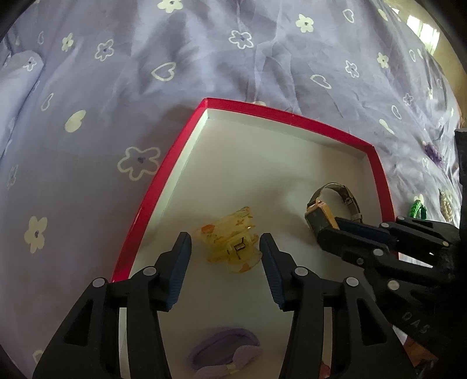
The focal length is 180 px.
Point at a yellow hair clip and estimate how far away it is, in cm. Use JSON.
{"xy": [231, 242], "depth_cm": 10.8}
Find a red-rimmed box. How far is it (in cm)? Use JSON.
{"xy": [161, 185], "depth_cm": 12.9}
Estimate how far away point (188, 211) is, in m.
0.14
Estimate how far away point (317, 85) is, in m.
0.22
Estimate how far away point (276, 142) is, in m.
0.18
